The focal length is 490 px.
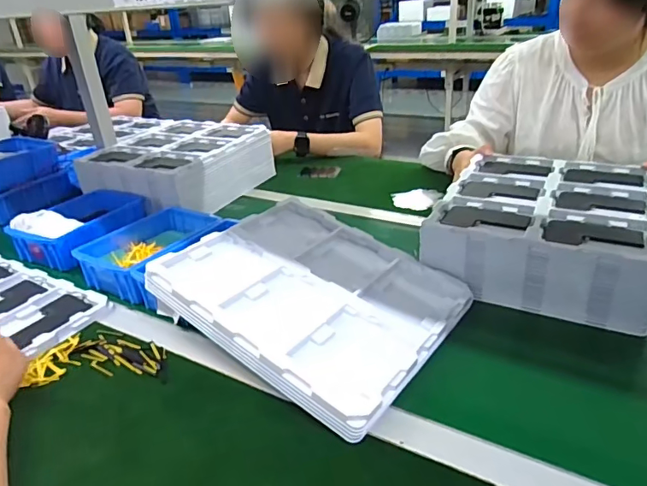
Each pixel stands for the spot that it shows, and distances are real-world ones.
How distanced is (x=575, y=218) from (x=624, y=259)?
4.61 inches

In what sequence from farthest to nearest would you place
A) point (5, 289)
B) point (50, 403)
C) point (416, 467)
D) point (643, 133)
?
point (643, 133), point (5, 289), point (50, 403), point (416, 467)

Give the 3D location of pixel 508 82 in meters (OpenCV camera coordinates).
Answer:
(0.419, -0.364, 1.105)

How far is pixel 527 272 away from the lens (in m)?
0.630

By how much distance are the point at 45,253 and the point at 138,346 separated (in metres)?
0.316

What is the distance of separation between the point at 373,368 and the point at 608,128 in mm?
847

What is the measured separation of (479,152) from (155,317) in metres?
0.635

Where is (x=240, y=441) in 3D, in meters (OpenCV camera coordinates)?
(-0.080, 0.193, 0.473)

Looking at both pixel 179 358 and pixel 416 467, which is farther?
pixel 179 358

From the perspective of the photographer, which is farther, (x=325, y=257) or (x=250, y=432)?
(x=325, y=257)

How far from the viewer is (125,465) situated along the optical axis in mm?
458

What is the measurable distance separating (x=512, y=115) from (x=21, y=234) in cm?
102.7

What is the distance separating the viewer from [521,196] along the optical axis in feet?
2.464

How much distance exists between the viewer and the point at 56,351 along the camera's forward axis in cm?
60.5

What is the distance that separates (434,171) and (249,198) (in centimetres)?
44.0

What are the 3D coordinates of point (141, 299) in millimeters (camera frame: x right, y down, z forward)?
(-258, 79, 690)

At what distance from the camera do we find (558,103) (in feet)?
3.519

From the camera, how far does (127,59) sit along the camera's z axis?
179.3 cm

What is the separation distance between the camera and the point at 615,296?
0.591 m

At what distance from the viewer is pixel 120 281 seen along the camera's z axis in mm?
689

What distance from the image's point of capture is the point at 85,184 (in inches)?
39.81

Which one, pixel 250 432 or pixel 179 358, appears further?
pixel 179 358

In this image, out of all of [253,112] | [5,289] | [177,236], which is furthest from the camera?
[253,112]
